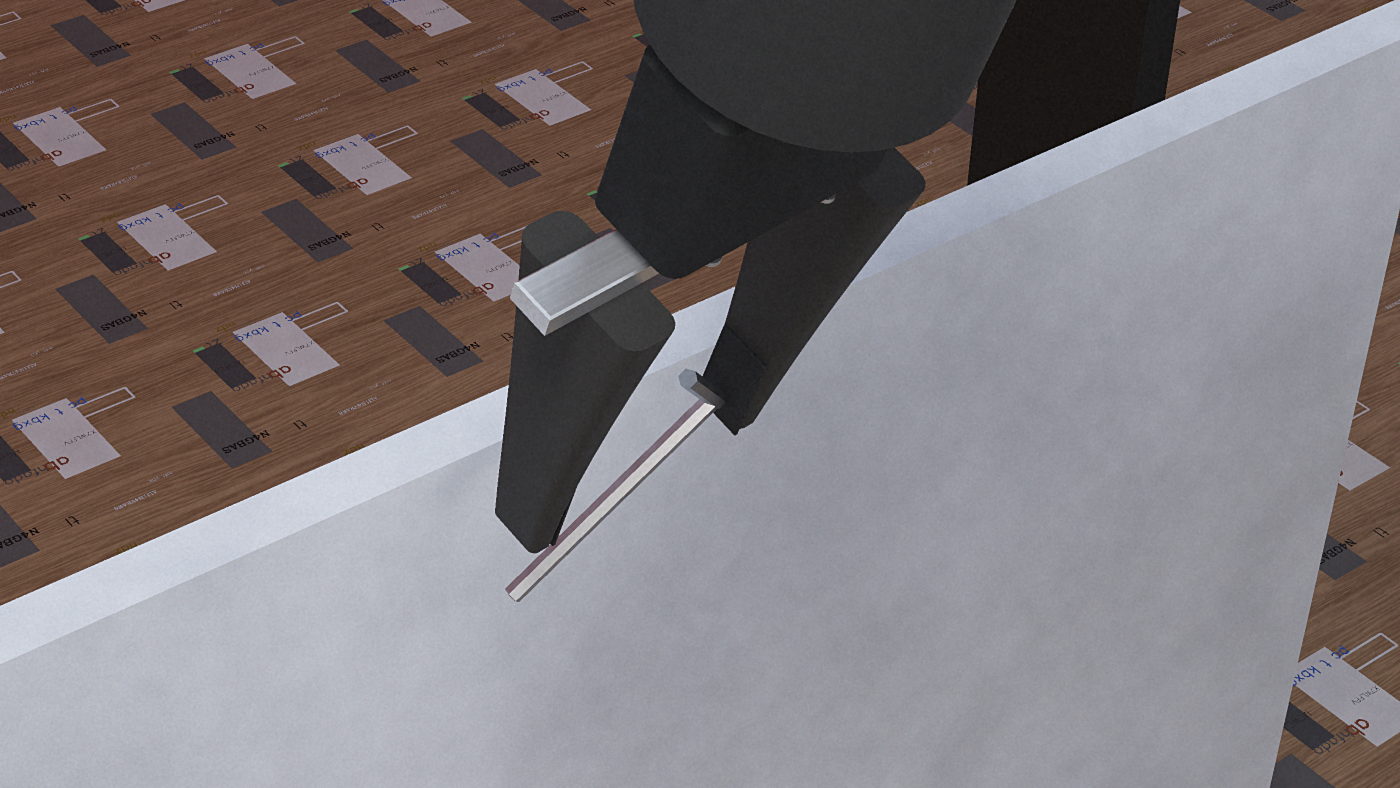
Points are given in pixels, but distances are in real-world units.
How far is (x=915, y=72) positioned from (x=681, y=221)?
6.2 centimetres

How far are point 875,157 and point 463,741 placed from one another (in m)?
0.318

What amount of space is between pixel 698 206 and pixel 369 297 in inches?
74.91

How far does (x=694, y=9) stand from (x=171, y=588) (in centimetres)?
28.6

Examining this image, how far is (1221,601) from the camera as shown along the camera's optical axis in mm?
1082

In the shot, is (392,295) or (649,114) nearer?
(649,114)

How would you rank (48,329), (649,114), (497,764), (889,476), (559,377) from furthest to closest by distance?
(48,329), (889,476), (497,764), (559,377), (649,114)

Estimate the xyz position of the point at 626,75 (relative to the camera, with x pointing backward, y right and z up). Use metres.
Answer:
(-2.712, -0.075, 0.323)

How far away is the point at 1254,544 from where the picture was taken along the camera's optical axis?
3.528ft

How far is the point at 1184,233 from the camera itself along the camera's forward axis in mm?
926

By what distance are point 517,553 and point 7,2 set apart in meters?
2.166

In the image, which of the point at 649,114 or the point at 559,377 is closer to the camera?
the point at 649,114

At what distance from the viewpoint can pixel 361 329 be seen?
2.359 metres

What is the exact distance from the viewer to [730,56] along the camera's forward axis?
1.596ft

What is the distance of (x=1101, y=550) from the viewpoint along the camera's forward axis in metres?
1.001

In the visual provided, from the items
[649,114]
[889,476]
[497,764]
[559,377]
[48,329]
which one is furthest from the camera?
[48,329]

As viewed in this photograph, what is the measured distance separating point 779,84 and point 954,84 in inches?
1.36

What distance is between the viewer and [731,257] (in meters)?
2.462

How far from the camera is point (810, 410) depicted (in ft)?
2.763

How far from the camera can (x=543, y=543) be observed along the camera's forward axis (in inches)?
24.12

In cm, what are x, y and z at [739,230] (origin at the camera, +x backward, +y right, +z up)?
(-53.9, 0.8, 3.3)

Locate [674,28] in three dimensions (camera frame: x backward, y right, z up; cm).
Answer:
(-49.4, -0.5, 6.8)
